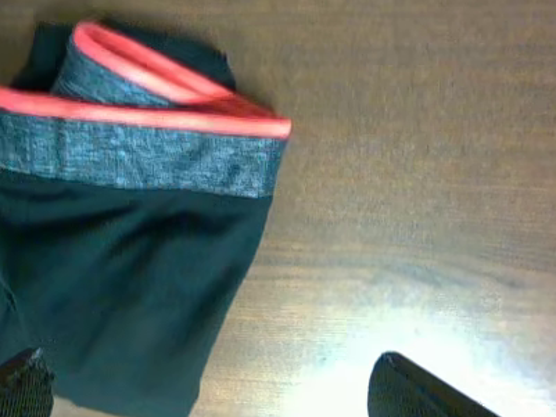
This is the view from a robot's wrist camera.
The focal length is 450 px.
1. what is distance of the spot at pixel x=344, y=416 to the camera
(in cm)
31.9 centimetres
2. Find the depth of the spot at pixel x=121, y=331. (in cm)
27.9 centimetres
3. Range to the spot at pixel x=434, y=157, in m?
0.317 metres
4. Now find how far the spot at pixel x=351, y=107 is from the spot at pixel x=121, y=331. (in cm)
21.2 centimetres
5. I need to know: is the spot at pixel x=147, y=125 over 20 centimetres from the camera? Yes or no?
yes
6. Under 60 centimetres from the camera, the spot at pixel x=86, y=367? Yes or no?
yes
